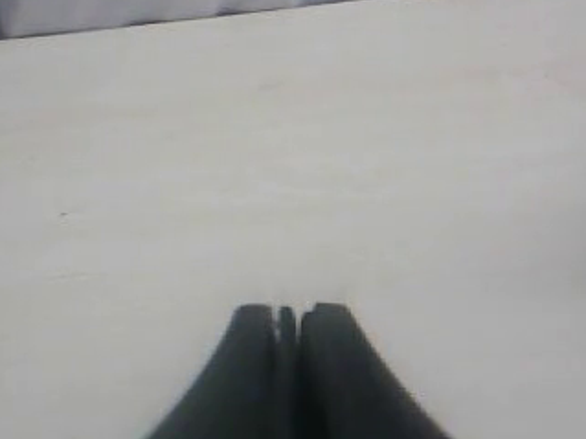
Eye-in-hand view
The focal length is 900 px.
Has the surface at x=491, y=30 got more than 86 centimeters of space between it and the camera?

No

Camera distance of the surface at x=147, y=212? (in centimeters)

About 49.0 centimeters

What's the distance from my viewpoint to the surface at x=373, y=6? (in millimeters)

About 671 millimeters

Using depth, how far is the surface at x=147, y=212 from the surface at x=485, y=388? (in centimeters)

About 21.1 centimeters

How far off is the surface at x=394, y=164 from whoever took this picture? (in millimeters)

About 501 millimeters

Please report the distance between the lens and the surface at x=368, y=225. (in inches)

About 18.1 inches

